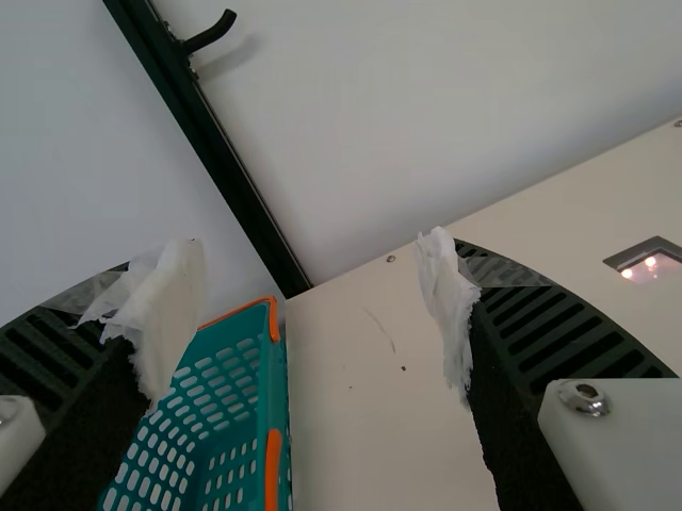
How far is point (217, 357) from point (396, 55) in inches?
18.97

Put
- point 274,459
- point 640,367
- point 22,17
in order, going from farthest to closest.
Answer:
point 22,17 → point 274,459 → point 640,367

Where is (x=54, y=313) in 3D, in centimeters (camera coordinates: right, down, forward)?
(-6.5, 1.5, 9.3)

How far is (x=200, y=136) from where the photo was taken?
52.4 centimetres

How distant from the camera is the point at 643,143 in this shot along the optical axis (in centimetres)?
58.4

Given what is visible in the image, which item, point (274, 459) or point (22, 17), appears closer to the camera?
point (274, 459)

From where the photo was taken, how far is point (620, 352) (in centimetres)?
7.8

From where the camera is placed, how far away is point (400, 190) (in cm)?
63.4

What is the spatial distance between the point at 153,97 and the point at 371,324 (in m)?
0.405

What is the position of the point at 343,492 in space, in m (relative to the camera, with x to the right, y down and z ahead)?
(0.002, 0.205, 0.346)

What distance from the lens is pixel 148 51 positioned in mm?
475

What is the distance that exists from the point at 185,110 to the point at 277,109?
0.120 metres

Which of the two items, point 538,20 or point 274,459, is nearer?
point 274,459

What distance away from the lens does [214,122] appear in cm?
52.2

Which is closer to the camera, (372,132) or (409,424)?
(409,424)

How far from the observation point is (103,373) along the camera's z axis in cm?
8.3

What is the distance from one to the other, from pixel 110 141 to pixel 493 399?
60.6 cm

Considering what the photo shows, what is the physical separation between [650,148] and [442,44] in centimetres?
31.9

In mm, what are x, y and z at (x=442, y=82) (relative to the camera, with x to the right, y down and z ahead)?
(141, -232, 579)

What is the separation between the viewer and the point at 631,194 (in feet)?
1.659

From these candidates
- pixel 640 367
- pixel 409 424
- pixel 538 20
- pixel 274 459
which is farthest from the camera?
pixel 538 20

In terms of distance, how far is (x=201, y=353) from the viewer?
577 millimetres

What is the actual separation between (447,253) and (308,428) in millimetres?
358
